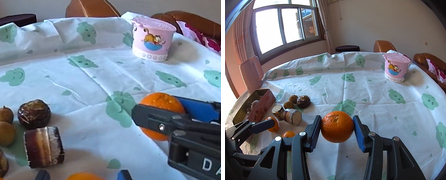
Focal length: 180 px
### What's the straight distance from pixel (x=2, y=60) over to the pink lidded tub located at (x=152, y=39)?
306 mm

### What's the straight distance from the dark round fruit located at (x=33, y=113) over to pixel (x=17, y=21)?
1883 mm

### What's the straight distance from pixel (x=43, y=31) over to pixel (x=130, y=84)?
223 mm

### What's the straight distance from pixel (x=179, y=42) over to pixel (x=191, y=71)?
105 mm

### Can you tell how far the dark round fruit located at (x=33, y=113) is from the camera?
169 mm

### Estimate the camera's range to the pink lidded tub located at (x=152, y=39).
366 mm

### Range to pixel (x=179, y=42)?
435 mm

